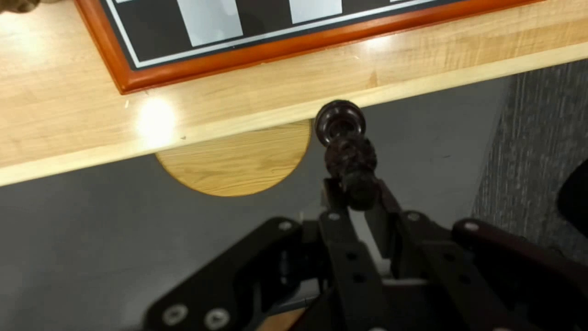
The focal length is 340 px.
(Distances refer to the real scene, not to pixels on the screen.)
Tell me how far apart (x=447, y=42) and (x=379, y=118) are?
1.208 metres

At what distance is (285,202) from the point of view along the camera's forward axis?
5.481 feet

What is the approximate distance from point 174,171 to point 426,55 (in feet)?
1.828

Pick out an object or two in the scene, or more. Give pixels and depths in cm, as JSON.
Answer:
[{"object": "table", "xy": [257, 92], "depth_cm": 30.9}, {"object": "chessboard", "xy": [275, 51], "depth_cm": 27.7}]

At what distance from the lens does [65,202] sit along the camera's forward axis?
1.446 metres

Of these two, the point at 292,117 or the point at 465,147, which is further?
the point at 465,147

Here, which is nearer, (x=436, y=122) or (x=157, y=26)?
(x=157, y=26)

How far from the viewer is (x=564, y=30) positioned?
0.328 meters

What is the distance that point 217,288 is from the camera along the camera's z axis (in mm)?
89

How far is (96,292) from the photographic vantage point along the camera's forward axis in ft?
5.959

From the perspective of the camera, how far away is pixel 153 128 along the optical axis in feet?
1.032

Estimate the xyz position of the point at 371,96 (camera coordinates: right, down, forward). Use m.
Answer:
(0.076, -0.068, 0.331)

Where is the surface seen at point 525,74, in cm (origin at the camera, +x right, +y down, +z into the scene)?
(106.0, -42.1, 154.9)

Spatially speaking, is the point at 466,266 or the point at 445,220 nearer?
the point at 466,266

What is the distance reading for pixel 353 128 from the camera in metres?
0.186

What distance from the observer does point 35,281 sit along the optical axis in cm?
169.6

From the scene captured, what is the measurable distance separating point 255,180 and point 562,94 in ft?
5.527

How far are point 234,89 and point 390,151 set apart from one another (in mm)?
1417
